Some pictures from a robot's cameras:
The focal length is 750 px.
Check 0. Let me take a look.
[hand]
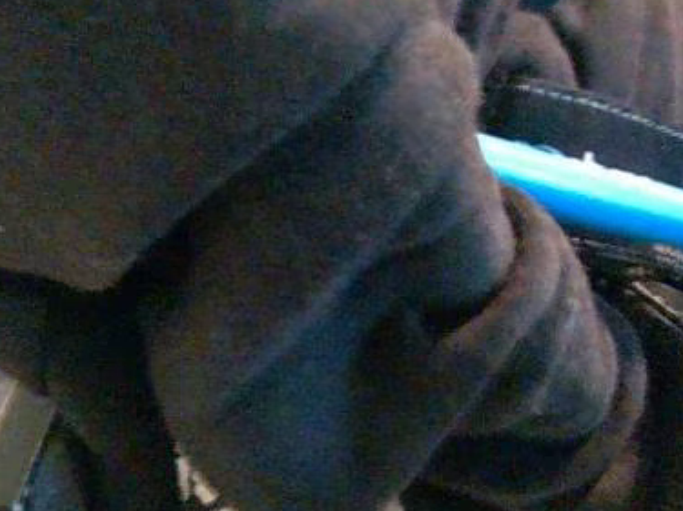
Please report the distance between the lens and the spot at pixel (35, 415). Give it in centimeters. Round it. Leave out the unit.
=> 7
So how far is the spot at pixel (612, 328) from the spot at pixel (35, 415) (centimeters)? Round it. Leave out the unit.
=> 7
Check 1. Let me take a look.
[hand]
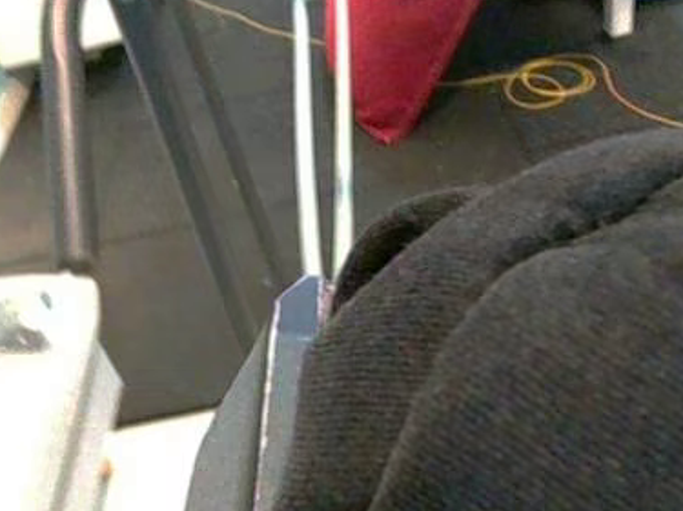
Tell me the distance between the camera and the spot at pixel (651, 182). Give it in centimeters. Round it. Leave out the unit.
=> 7
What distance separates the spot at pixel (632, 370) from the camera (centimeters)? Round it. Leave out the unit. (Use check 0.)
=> 9
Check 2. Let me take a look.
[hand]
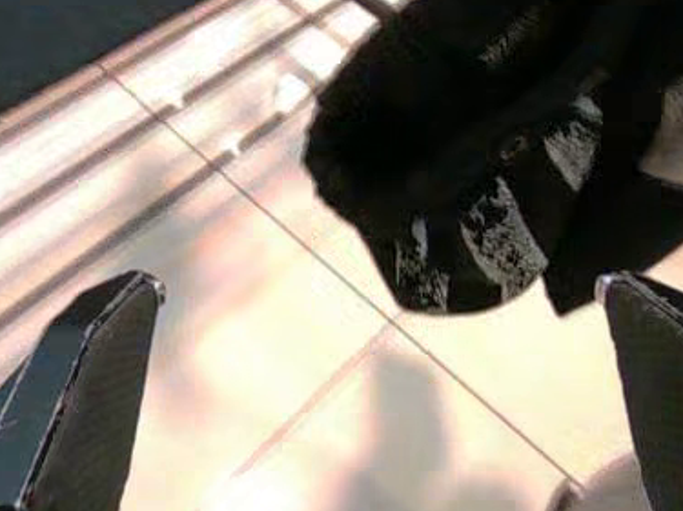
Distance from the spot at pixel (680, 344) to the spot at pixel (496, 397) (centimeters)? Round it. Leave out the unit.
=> 85
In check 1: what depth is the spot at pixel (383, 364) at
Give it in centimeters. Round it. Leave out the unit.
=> 7
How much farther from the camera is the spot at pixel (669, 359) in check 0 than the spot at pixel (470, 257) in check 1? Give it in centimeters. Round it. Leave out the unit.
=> 2
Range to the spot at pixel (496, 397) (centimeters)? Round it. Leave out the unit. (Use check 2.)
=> 91
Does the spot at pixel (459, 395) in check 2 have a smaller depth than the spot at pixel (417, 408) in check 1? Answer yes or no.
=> No
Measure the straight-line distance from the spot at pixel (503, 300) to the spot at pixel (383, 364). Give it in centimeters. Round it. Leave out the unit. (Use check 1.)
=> 1
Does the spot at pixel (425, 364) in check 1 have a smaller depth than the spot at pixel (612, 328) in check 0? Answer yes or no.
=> Yes
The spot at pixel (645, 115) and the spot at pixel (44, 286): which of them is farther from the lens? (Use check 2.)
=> spot at pixel (44, 286)
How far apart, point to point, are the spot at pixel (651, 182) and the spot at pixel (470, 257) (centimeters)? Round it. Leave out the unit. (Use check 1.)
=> 2
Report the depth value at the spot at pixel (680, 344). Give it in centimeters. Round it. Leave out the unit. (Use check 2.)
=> 9
